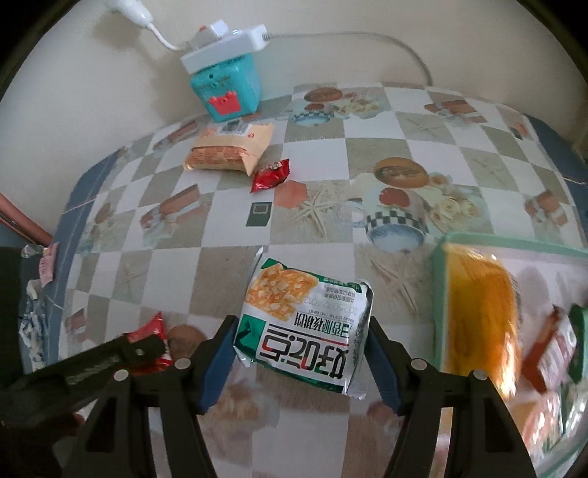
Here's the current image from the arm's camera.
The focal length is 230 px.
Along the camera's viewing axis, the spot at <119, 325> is 180 mm out.
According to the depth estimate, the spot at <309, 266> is 165 mm from the camera.
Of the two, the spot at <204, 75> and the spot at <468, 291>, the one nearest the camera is the spot at <468, 291>.
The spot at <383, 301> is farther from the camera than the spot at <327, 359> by 54 mm.
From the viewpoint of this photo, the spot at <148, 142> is 311 mm away.
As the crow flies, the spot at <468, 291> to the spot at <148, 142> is 490 mm.
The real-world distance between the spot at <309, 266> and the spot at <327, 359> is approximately 83 mm.
